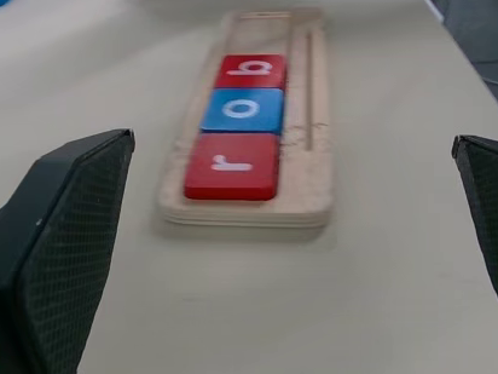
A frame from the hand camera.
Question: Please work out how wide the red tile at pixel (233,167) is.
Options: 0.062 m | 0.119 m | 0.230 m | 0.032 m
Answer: 0.032 m

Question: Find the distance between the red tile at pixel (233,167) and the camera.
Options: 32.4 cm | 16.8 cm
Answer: 16.8 cm

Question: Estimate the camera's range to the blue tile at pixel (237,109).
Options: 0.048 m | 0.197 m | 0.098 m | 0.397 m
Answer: 0.197 m

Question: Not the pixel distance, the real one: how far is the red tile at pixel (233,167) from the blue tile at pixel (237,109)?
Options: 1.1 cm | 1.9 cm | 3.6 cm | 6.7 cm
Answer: 3.6 cm

